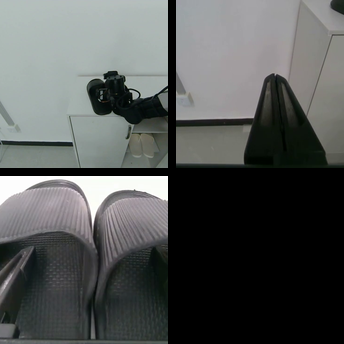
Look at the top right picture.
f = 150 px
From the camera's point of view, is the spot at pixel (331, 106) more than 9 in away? Yep.
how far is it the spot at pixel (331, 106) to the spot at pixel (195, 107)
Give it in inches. Going straight from the spot at pixel (331, 106) to the spot at pixel (195, 107) covers 28.5 in.
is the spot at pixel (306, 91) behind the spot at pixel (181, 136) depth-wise Nope.
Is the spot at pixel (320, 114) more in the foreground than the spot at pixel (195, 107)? Yep.
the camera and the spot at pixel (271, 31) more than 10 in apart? Yep.
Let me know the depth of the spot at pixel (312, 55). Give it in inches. The spot at pixel (312, 55) is at a depth of 16.6 in.
